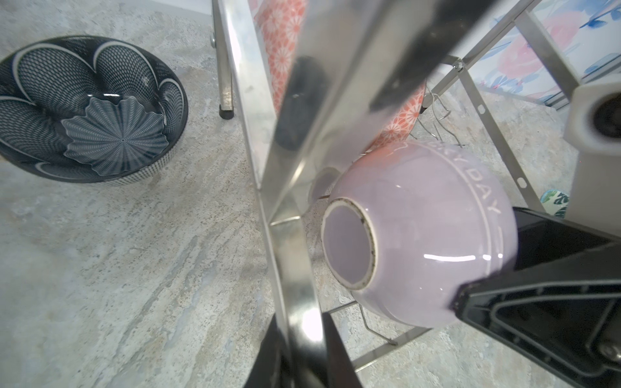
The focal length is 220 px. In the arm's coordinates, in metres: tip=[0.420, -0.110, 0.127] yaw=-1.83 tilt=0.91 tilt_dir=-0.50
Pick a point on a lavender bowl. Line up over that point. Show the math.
Lavender bowl: at (430, 235)
Going straight down, the gripper lands at: (303, 324)
Error right in the image ≈ 0.052 m
Error up in the image ≈ 0.033 m
Image right, in the arm's axes = (cos(yaw), sin(yaw)) = (cos(-1.83), sin(-1.83)) = (-0.256, -0.967)
Image up, in the arm's axes = (-sin(yaw), cos(yaw)) = (0.967, -0.256)
Move = error right · image right + error up · image up = 0.052 · (-0.256, -0.967) + 0.033 · (0.967, -0.256) = (0.019, -0.059) m
Target = tip + move = (0.420, -0.110) + (0.019, -0.059) = (0.439, -0.169) m
Distance to move = √(0.019² + (-0.059)²) = 0.062 m
Lined up before moving (within 0.02 m)? 0.062 ≥ 0.02, so no
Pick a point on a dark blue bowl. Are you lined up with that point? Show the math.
Dark blue bowl: at (91, 110)
Going straight down, the gripper lands at: (303, 324)
Error right in the image ≈ -0.162 m
Error up in the image ≈ 0.150 m
Image right, in the arm's axes = (cos(yaw), sin(yaw)) = (cos(-1.83), sin(-1.83)) = (-0.256, -0.967)
Image up, in the arm's axes = (-sin(yaw), cos(yaw)) = (0.967, -0.256)
Move = error right · image right + error up · image up = -0.162 · (-0.256, -0.967) + 0.150 · (0.967, -0.256) = (0.187, 0.118) m
Target = tip + move = (0.420, -0.110) + (0.187, 0.118) = (0.607, 0.008) m
Distance to move = √(0.187² + 0.118²) = 0.221 m
Lined up (within 0.02 m)? 0.221 ≥ 0.02, so no
